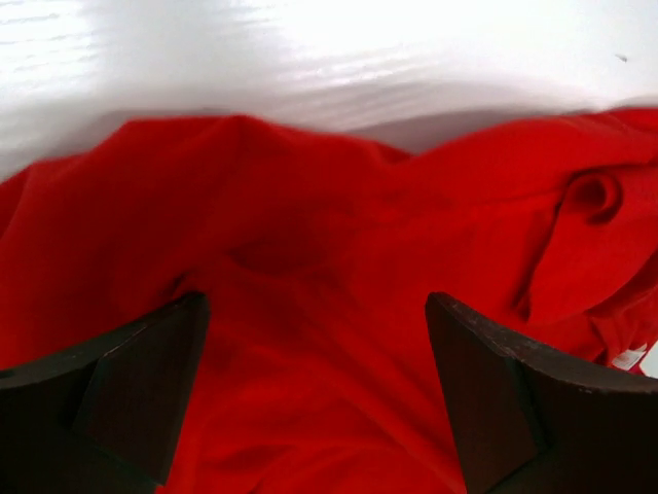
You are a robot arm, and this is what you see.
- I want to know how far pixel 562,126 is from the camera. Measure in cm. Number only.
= 17.1
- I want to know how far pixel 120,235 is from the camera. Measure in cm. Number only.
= 12.1
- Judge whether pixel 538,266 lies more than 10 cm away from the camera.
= yes
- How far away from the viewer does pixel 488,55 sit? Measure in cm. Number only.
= 15.8
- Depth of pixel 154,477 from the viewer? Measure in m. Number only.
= 0.105
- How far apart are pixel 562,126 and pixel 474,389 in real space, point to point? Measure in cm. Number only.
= 12.9
